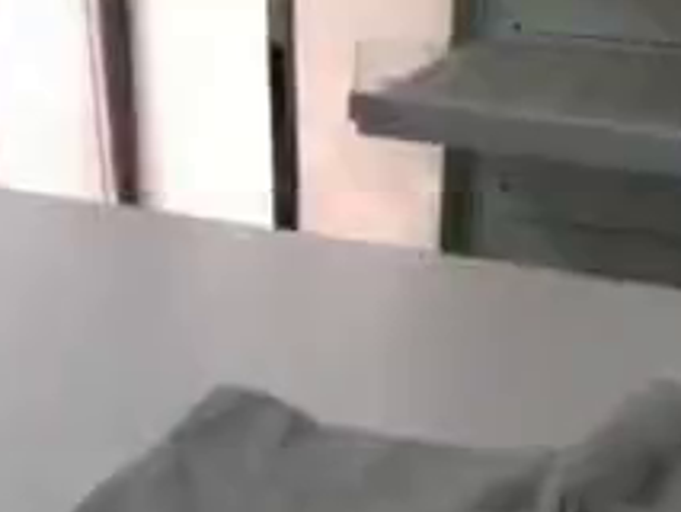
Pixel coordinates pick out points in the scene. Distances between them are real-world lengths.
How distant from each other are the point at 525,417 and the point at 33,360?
150 mm

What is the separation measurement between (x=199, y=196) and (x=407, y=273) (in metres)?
1.532

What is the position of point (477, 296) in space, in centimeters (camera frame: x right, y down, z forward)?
(5.0, 1.4, 37.6)

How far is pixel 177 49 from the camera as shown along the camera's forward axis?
6.018 feet

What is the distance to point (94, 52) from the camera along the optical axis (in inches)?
74.89

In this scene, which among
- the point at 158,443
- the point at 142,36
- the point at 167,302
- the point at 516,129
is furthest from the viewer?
the point at 142,36

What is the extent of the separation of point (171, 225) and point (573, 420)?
8.60 inches

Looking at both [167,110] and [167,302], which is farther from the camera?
[167,110]

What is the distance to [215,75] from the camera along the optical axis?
71.50 inches

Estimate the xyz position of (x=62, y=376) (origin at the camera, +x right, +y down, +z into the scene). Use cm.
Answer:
(-7.9, 3.6, 32.7)

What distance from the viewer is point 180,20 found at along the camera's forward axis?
1816 millimetres

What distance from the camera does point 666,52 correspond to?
1.182m

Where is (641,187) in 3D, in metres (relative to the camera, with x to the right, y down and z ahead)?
(0.366, -0.085, 1.260)

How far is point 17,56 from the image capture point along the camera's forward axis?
6.594 ft

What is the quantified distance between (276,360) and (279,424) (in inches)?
1.69

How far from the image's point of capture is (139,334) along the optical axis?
35.3 centimetres

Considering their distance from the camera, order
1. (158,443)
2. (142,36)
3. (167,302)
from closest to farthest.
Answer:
(158,443) → (167,302) → (142,36)

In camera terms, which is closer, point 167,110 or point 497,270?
point 497,270

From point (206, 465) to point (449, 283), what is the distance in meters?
0.143

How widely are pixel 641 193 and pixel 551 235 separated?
0.430ft

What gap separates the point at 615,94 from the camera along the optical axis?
994 millimetres

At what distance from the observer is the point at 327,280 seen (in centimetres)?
39.5
